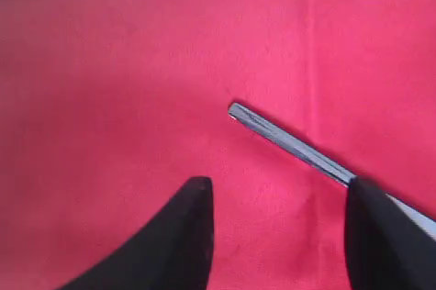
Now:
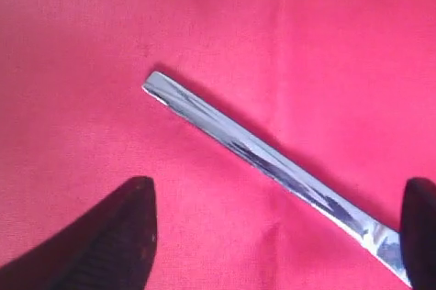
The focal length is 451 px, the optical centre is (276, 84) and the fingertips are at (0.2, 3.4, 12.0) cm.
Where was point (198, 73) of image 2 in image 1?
[261, 103]
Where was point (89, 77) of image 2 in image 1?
[194, 110]
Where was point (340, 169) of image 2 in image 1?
[354, 158]
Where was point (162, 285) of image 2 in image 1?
[247, 230]
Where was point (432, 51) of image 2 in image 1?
[410, 81]
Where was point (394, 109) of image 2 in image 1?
[387, 119]
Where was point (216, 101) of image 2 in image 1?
[273, 119]
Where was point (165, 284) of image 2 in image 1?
[249, 230]
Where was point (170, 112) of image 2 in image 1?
[245, 128]
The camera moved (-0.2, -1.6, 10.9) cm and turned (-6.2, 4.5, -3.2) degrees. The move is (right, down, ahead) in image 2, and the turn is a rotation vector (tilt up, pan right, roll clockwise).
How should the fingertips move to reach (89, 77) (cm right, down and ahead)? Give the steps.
In image 1: (194, 110)
Lens distortion: small
With the camera's turn undone = (194, 110) rotated by (6.2, -4.5, 3.2) degrees = (157, 55)
Parallax in x = 157 − 89 = 68 px
Pixels from centre = 157 − 276 = -119 px
Depth = (focal length × move right − pixels from centre × move ahead) ÷ parallax = (451 × (-0.2) − (-119) × 10.9) ÷ 68 = (-90.2 − (-1297.1)) ÷ 68 = 1206.9 ÷ 68 = 17.7 cm
Right of the camera = (x − centre x) × depth ÷ focal length = (89 − 276) × 17.7 ÷ 451 = -7.3 cm
Down from the camera = (y − centre y) × depth ÷ focal length = (77 − 84) × 17.7 ÷ 451 = -0.3 cm
Offset = (right, down, depth) − fingertips = (-7.3, -0.3, 17.7) − (0.2, 3.4, 12.0) = (-7.5, -3.7, 5.7) cm
Between the fingers? no
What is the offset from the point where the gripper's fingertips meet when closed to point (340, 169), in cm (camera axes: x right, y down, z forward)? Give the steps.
In image 1: (354, 158)
Lens distortion: small
With the camera's turn undone = (354, 158) rotated by (6.2, -4.5, 3.2) degrees = (314, 111)
Parallax in y = 111 − 169 = -58 px
Pixels from centre = 111 − 84 = 27 px
Depth = (focal length × move down − pixels from centre × move ahead) ÷ parallax = (451 × (-1.6) − 27 × 10.9) ÷ (-58) = (-721.6 − 294.3) ÷ (-58) = -1015.9 ÷ (-58) = 17.5 cm
Right of the camera = (x − centre x) × depth ÷ focal length = (340 − 276) × 17.5 ÷ 451 = 2.5 cm
Down from the camera = (y − centre y) × depth ÷ focal length = (169 − 84) × 17.5 ÷ 451 = 3.3 cm
Offset = (right, down, depth) − fingertips = (2.5, 3.3, 17.5) − (0.2, 3.4, 12.0) = (2.3, -0.1, 5.5) cm
Between the fingers? no
